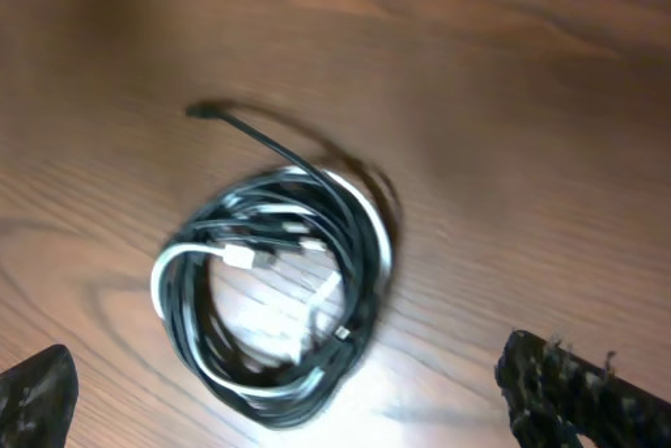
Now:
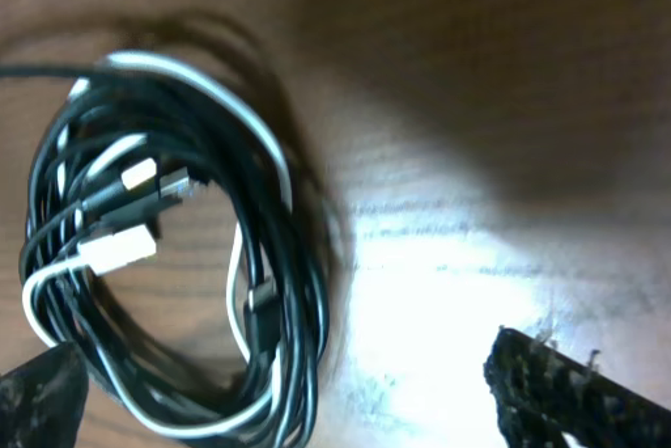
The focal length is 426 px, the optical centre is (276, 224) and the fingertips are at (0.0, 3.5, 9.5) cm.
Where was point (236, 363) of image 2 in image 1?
[271, 359]
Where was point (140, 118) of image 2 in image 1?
[318, 204]
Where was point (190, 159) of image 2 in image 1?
[329, 238]
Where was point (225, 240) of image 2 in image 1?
[315, 288]
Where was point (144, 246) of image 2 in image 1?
[259, 264]
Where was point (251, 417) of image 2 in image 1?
[268, 397]
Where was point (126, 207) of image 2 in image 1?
[270, 239]
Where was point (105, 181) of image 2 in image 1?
[269, 220]
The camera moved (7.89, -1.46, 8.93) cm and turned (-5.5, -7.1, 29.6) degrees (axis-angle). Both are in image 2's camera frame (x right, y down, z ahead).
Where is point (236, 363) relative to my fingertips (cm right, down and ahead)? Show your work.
Match in image 1: (271, 359)
Lens distortion: small
With the camera's turn undone = (271, 359) rotated by (5.5, 7.1, -29.6) degrees = (378, 290)
Shift in x = 378 − 236 = 142 px
Pixels from centre = 378 − 276 = 102 px
Depth = (focal length × move right − pixels from centre × move ahead) / shift = (426 × 7.89 − 102 × 8.93) / 142 = (3361.14 − 910.86) / 142 = 2450.28 / 142 = 17.3 cm
Right of the camera = (x − centre x) × depth / focal length = (236 − 276) × 17.3 / 426 = -1.6 cm
Down from the camera = (y − centre y) × depth / focal length = (363 − 224) × 17.3 / 426 = 5.6 cm
From the fingertips = (right, down, depth) − fingertips = (-1.6, 5.6, 17.3) − (0.0, 3.5, 9.5) = (-1.6, 2.1, 7.8) cm
Between the fingers? no
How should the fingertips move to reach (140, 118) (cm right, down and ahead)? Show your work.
Match in image 1: (318, 204)
Lens distortion: small
With the camera's turn undone = (318, 204) rotated by (5.5, 7.1, -29.6) degrees = (344, 131)
Shift in x = 344 − 140 = 204 px
Pixels from centre = 344 − 276 = 68 px
Depth = (focal length × move right − pixels from centre × move ahead) / shift = (426 × 7.89 − 68 × 8.93) / 204 = (3361.14 − 607.24) / 204 = 2753.9 / 204 = 13.5 cm
Right of the camera = (x − centre x) × depth / focal length = (140 − 276) × 13.5 / 426 = -4.3 cm
Down from the camera = (y − centre y) × depth / focal length = (118 − 224) × 13.5 / 426 = -3.4 cm
From the fingertips = (right, down, depth) − fingertips = (-4.3, -3.4, 13.5) − (0.0, 3.5, 9.5) = (-4.3, -6.9, 4.0) cm
Between the fingers? no
